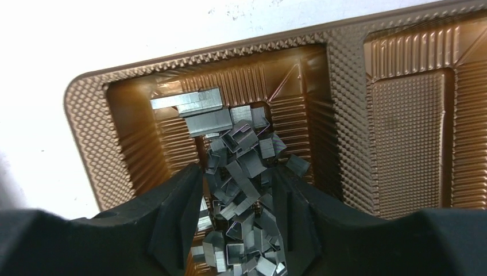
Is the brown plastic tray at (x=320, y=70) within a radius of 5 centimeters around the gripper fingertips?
No.
